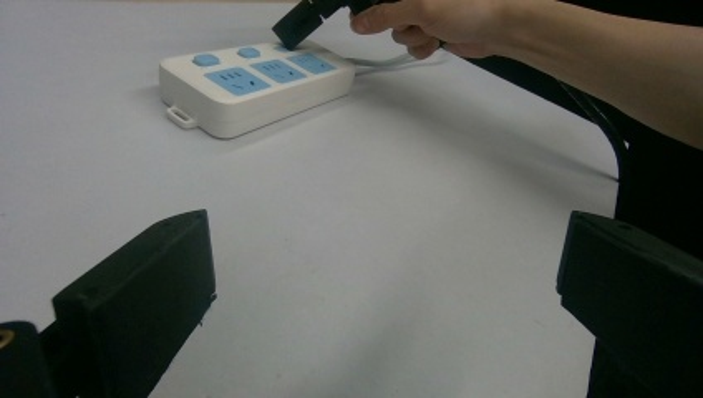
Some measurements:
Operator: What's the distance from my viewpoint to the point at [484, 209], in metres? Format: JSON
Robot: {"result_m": 0.273}
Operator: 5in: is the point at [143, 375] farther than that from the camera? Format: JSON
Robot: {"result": false}
